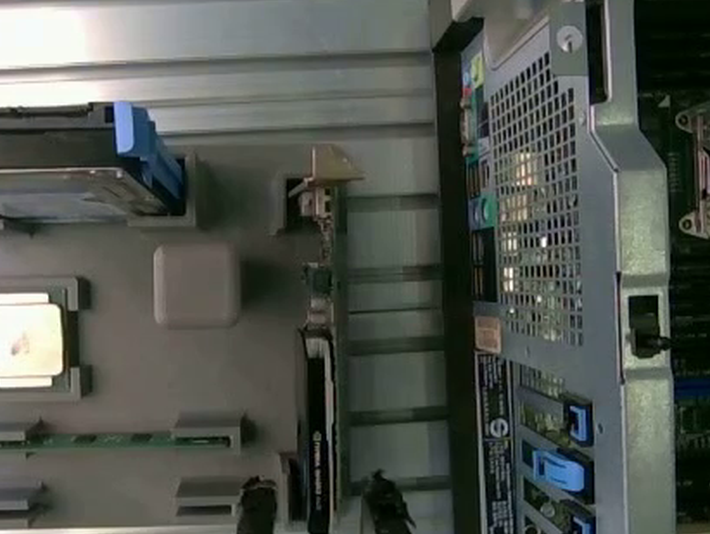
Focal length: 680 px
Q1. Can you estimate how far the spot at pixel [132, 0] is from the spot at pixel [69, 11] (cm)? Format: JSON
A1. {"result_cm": 3.5}

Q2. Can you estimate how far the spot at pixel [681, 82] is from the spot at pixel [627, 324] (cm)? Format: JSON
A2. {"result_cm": 21.8}

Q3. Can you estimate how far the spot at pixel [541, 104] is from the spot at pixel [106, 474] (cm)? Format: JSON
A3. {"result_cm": 28.4}

